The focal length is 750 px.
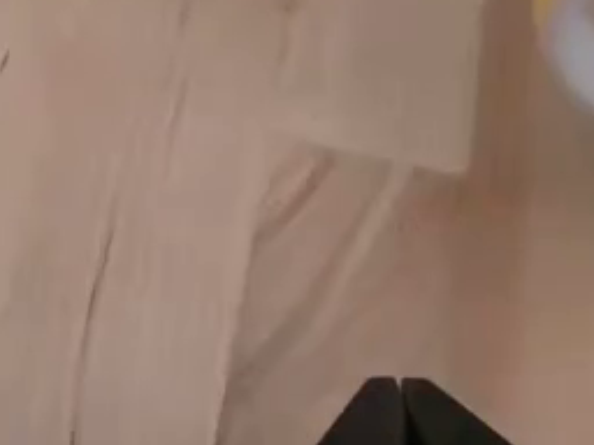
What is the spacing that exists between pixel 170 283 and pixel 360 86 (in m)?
0.065

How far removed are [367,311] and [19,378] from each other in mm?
71

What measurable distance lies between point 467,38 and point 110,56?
0.086m

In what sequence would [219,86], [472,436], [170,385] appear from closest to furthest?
[472,436]
[170,385]
[219,86]

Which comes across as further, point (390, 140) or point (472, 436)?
point (390, 140)

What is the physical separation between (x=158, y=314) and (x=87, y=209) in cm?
2.7

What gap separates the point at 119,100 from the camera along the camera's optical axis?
170 mm

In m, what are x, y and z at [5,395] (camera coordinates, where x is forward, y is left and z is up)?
(0.144, 0.055, -0.033)

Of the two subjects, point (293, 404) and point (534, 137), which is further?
point (534, 137)

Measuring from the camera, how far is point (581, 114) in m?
0.187

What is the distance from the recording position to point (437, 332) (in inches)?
6.31

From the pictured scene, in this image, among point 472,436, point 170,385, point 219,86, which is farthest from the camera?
point 219,86

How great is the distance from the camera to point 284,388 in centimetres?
15.1

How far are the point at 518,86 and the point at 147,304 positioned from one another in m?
0.104

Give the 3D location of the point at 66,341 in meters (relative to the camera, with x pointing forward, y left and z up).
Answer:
(0.149, 0.045, -0.024)

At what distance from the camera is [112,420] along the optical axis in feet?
0.474

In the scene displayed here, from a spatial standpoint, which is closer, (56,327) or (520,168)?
(56,327)

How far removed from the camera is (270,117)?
174 millimetres

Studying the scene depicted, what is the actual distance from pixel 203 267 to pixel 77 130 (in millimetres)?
41

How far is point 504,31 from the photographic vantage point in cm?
19.3

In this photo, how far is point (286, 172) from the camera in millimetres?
169

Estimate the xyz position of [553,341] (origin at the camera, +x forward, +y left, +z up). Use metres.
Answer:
(0.163, -0.057, -0.027)

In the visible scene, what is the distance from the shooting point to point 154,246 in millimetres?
159
